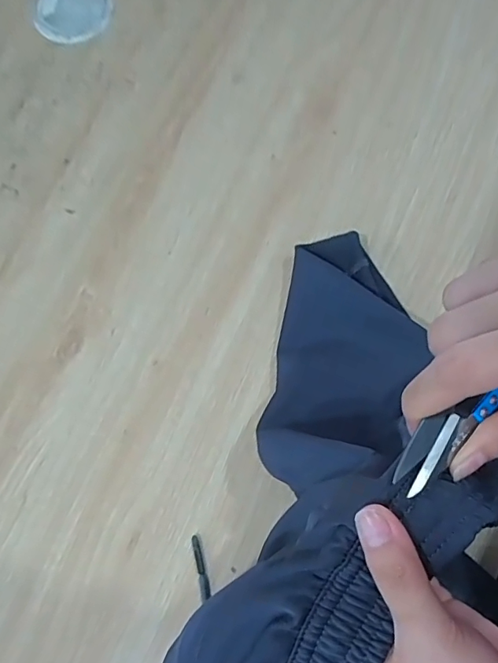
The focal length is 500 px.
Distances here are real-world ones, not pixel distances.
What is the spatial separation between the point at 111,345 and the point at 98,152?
16.9 cm

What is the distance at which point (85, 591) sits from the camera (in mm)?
339

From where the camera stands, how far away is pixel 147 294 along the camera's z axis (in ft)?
1.42

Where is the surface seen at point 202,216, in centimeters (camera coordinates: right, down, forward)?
(-2.6, -7.6, 45.4)

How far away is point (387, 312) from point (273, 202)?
14.5 cm

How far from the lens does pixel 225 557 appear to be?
0.33 m

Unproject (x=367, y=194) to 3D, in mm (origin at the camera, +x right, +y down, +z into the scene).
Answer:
(104, -99, 438)

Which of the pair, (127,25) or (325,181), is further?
(127,25)

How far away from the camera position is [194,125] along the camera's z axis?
49.9 cm

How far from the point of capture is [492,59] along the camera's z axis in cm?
47.5

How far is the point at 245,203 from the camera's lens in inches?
17.87

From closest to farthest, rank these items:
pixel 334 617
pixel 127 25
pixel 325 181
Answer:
pixel 334 617
pixel 325 181
pixel 127 25

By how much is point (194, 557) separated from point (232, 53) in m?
0.42

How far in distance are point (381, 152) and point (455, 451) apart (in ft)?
1.08

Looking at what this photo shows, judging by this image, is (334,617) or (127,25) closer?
(334,617)

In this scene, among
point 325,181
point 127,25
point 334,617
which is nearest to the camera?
point 334,617

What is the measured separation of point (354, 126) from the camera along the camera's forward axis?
46.7cm

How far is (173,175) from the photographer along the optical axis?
1.560 feet

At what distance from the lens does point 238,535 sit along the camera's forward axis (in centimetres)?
33.6

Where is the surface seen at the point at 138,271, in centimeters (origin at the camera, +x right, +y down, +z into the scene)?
(-7.5, -3.2, 44.4)

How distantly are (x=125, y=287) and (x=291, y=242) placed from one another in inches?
5.22

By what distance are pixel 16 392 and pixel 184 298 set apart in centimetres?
14.1
